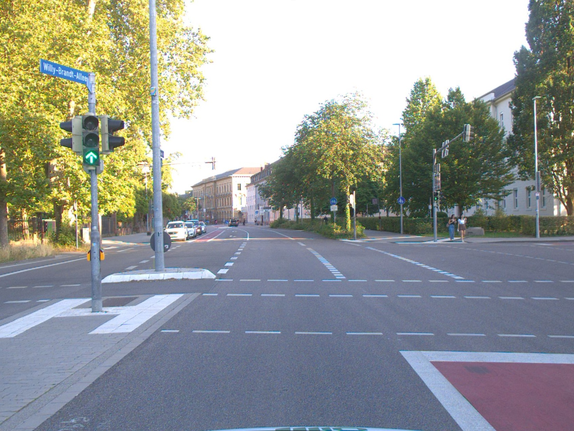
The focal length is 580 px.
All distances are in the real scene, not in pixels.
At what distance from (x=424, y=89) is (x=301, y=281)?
146ft

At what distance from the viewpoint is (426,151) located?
47071 millimetres

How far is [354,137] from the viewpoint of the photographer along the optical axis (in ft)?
137

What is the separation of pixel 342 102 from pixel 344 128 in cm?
213

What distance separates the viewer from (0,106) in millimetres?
24534

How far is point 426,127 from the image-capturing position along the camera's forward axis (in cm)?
4622

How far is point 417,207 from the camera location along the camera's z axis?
5313 cm

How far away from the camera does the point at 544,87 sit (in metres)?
40.2

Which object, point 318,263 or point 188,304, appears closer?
point 188,304

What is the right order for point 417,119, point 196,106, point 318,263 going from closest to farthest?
point 318,263, point 196,106, point 417,119

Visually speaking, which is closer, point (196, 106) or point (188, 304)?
point (188, 304)

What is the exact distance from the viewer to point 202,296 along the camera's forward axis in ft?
38.2

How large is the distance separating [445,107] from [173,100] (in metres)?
22.1

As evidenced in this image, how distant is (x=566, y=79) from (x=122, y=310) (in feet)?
123

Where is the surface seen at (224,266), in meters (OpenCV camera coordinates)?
(-2.11, 1.64, 19.69)

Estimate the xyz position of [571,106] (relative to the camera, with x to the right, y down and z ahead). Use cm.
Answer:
(1910, -699, 3876)

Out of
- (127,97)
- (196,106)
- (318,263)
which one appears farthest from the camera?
(196,106)

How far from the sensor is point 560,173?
4204 cm

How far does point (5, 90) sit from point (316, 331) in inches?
851

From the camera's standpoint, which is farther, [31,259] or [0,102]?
[31,259]

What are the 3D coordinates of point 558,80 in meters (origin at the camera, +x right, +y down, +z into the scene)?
(18.33, -8.70, 39.02)

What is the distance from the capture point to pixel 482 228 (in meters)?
40.7

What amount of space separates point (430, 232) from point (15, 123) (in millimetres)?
29897
